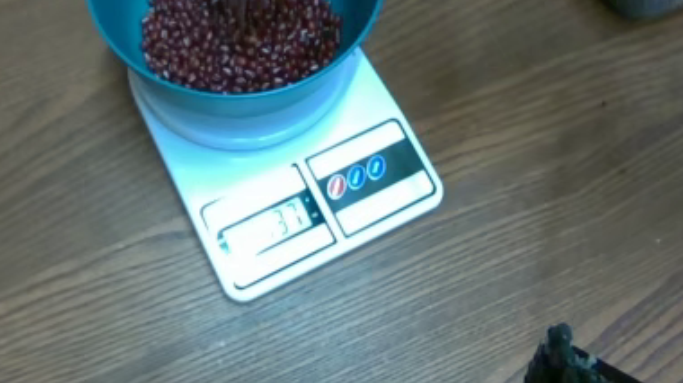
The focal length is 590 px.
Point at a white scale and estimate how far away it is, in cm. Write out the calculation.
Position in the image: (302, 178)
Endpoints: (177, 192), (389, 93)
Size in pixels = sqrt((389 - 177)^2 + (192 - 93)^2) = 234 px
True size: about 15.2 cm
Distance from the camera = focal length * true size / size in pixels = 590 * 15.2 / 234 = 38.3 cm
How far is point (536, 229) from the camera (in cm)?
37.6
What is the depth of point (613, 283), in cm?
36.4
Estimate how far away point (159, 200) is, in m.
0.383
